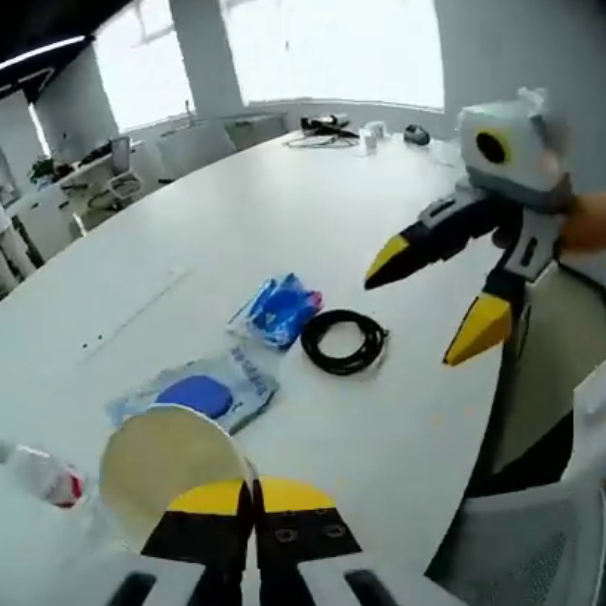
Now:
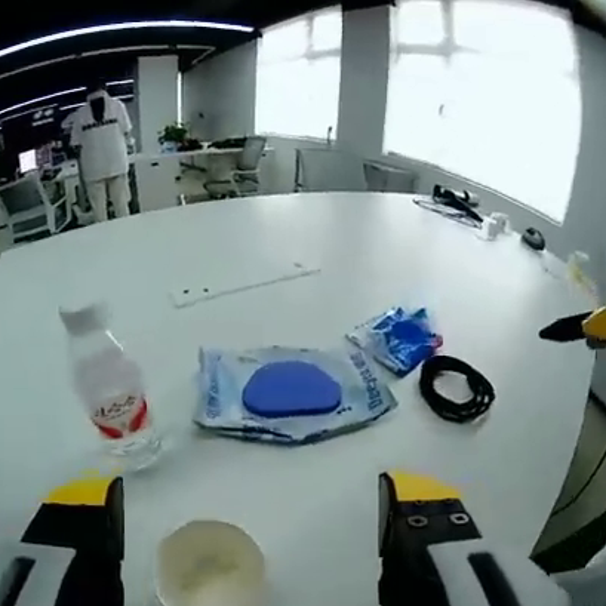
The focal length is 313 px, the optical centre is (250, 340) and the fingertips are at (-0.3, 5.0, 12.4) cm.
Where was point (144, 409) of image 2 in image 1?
[75, 480]
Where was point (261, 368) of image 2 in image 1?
[158, 396]
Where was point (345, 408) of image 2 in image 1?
[237, 404]
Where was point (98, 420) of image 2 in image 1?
[52, 501]
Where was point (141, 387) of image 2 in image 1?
[62, 467]
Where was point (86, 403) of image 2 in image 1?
[38, 495]
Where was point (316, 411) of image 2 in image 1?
[211, 418]
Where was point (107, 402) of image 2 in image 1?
[48, 487]
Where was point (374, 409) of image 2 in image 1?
[262, 396]
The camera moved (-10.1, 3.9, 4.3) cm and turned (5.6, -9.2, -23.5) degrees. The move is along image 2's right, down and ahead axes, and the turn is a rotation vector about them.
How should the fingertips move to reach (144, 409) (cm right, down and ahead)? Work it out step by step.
In image 1: (75, 480)
Lens distortion: too large to triangulate
Depth ≈ 23.1 cm
Right of the camera ≈ -8.3 cm
Down from the camera ≈ 5.5 cm
Offset = (right, down, depth) − fingertips = (-8.3, 5.5, 23.1) − (-0.3, 5.0, 12.4) = (-8.0, 0.5, 10.7) cm
Between the fingers? no
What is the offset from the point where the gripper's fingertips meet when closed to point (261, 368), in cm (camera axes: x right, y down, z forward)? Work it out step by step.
In image 1: (158, 396)
Lens distortion: too large to triangulate
Depth ≈ 36.6 cm
Right of the camera = (x − centre x) × depth / focal length = (261 − 250) × 36.6 / 313 = 1.3 cm
Down from the camera = (y − centre y) × depth / focal length = (368 − 340) × 36.6 / 313 = 3.3 cm
Offset = (right, down, depth) − fingertips = (1.3, 3.3, 36.6) − (-0.3, 5.0, 12.4) = (1.6, -1.7, 24.2) cm
Between the fingers? no
